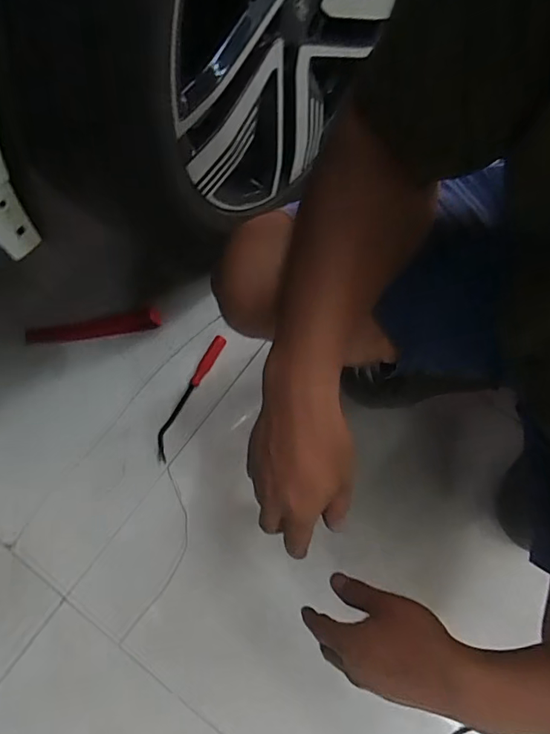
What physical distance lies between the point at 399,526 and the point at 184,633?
0.33 m

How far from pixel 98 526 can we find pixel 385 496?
42.2 centimetres

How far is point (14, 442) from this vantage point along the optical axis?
0.73 m

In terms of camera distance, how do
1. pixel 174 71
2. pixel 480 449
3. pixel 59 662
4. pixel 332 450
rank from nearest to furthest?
pixel 332 450
pixel 174 71
pixel 59 662
pixel 480 449

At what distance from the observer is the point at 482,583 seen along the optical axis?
2.172 ft

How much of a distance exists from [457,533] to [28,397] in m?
0.69

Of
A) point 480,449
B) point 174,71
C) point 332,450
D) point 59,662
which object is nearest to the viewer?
point 332,450

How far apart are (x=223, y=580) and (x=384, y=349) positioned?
428 millimetres

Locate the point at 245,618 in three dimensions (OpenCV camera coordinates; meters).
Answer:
(-0.040, 0.345, 0.653)

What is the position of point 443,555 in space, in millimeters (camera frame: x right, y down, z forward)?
(240, 269, 678)

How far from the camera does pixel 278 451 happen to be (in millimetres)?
351

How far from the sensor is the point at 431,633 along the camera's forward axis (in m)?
0.35

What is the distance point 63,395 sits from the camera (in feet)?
2.51

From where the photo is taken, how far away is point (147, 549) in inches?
26.92

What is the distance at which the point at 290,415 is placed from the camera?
1.154 ft

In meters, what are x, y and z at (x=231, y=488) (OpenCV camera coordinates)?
(-0.066, 0.184, 0.721)

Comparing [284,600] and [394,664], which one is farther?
[284,600]

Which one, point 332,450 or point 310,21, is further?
point 310,21

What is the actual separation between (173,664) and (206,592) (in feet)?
0.31

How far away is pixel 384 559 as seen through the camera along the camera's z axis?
0.68 meters

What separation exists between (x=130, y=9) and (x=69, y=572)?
67.2 cm

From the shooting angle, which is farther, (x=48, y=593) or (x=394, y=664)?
(x=48, y=593)

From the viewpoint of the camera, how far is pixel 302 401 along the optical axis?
353 mm
